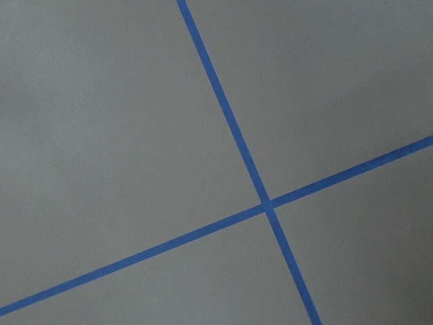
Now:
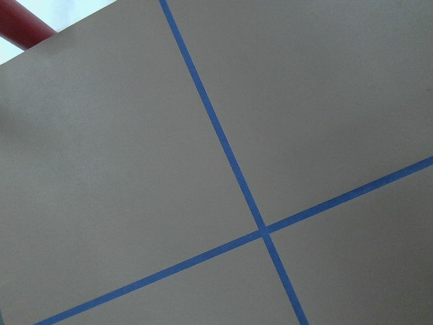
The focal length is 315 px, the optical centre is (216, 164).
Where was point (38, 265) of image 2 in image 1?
[10, 241]
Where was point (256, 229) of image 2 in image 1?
[259, 203]
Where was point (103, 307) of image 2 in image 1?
[84, 288]
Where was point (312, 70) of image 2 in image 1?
[329, 20]
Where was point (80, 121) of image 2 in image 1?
[54, 76]
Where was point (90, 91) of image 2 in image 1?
[66, 39]
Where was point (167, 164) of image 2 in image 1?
[157, 127]
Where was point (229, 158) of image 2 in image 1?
[230, 122]
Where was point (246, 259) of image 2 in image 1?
[247, 236]
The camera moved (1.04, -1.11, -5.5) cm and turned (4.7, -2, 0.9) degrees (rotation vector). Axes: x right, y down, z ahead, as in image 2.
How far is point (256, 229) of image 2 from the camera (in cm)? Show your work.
In image 1: (259, 203)
Lens distortion: small
Corrected for the turn = (259, 203) rotated by (-4.7, 2, -0.9) degrees = (272, 229)
Shift in x = 272 - 256 = 16 px
Pixels from centre = 272 - 216 = 56 px
Depth = (focal length * move right - pixels from centre * move ahead) / shift = (315 * 1.04 - 56 * (-5.5)) / 16 = (327.6 - (-308)) / 16 = 635.6 / 16 = 39.7 cm
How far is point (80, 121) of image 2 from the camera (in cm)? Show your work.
In image 1: (54, 76)
Lens distortion: small
Corrected for the turn = (54, 76) rotated by (-4.7, 2, -0.9) degrees = (69, 107)
Shift in y = 107 - 121 = -14 px
Pixels from centre = 107 - 164 = -57 px
Depth = (focal length * move down - pixels from centre * move ahead) / shift = (315 * (-1.11) - (-57) * (-5.5)) / (-14) = (-349.65 - 313.5) / (-14) = -663.15 / (-14) = 47.4 cm
